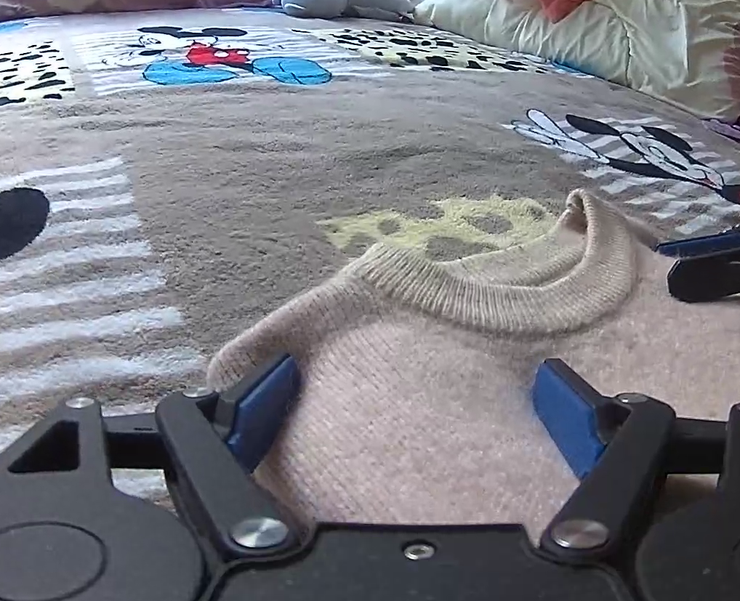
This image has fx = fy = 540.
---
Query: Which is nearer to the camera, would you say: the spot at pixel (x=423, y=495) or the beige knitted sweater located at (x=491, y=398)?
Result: the spot at pixel (x=423, y=495)
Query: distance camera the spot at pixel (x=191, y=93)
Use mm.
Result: 391 mm
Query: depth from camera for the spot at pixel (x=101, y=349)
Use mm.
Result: 162 mm
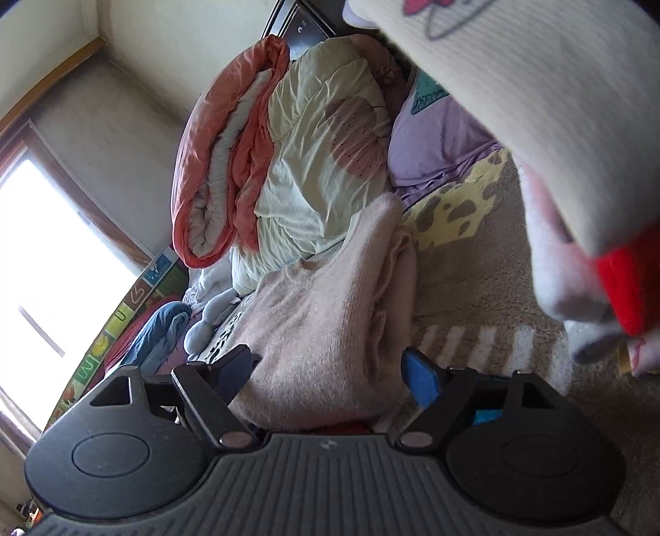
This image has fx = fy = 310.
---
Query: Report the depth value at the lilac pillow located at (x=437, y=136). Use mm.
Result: 308 mm
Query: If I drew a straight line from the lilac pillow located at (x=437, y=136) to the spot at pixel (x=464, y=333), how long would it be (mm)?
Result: 253 mm
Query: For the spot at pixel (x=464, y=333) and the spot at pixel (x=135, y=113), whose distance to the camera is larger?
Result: the spot at pixel (x=135, y=113)
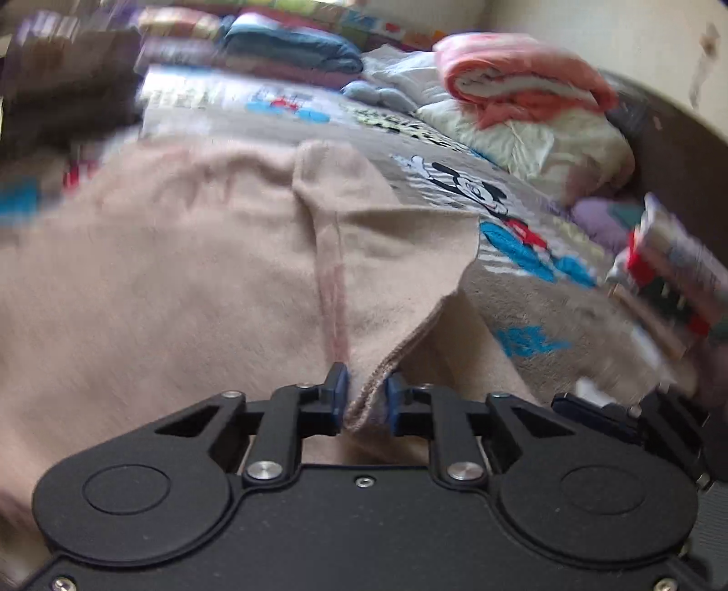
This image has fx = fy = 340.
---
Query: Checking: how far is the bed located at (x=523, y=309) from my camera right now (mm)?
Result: 310 mm
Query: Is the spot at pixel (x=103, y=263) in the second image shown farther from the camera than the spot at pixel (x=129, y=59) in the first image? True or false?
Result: true
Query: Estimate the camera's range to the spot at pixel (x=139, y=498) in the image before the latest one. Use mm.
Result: 34 mm
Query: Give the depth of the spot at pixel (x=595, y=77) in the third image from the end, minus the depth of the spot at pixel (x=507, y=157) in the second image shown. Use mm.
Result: 471 mm
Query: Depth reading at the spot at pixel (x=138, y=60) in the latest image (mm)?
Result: 324 mm
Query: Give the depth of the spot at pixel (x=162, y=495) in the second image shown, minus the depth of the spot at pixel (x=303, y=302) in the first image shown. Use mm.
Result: -123 mm
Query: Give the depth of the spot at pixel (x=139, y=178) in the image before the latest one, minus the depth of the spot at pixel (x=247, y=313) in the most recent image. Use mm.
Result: 1232 mm
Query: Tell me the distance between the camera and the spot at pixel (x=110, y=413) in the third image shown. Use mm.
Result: 121 mm
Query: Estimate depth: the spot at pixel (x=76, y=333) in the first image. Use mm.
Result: 166 mm
